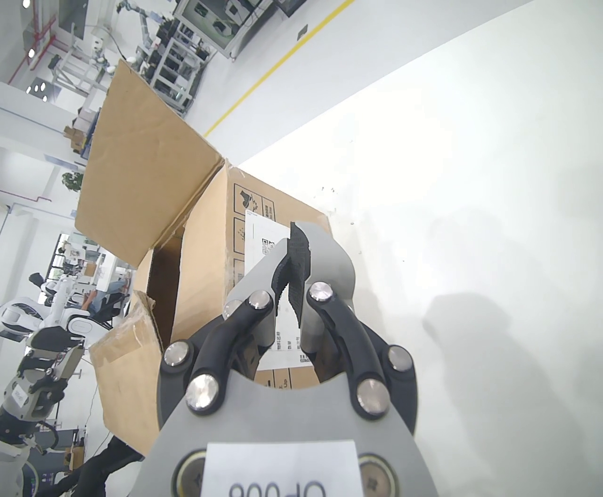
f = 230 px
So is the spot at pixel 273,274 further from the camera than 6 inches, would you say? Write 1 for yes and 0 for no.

0

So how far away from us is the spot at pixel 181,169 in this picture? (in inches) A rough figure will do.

Approximately 9 inches

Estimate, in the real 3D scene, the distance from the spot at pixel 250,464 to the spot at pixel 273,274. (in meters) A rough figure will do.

Approximately 0.06 meters

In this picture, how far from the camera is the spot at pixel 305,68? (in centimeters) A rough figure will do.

Approximately 161 centimeters

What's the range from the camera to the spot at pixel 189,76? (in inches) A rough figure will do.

Approximately 160 inches

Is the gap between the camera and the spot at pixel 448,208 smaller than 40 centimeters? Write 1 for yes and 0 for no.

1

